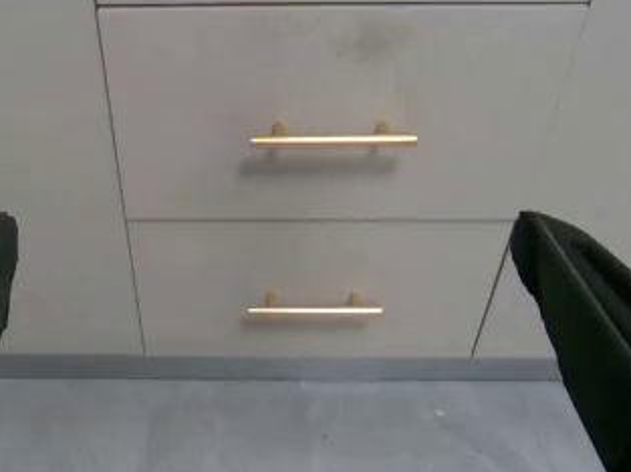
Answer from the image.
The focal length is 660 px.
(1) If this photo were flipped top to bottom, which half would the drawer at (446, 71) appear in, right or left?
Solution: Right
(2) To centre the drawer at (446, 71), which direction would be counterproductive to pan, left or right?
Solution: Left
